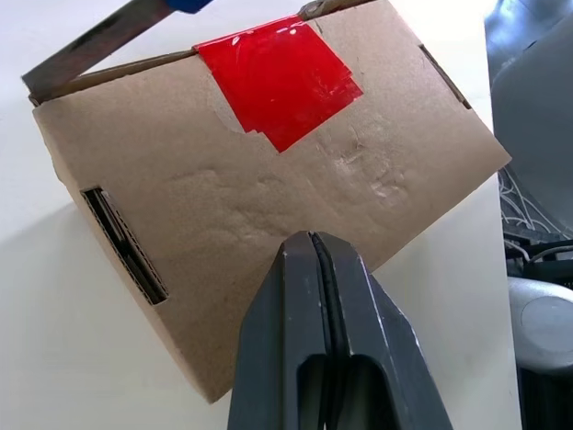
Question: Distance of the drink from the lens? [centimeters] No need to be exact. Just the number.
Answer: not found

Question: I'm trying to tell which is farther from the camera, the cardboard near (269,206) or the spot at (347,277).
Answer: cardboard near (269,206)

Question: What distance is the spot at (111,152) from the camera at? [centimeters] No need to be exact. Just the number.
Answer: 10

Question: Find the depth of the tape. [centimeters] No need to be exact. Just the number.
Answer: 12

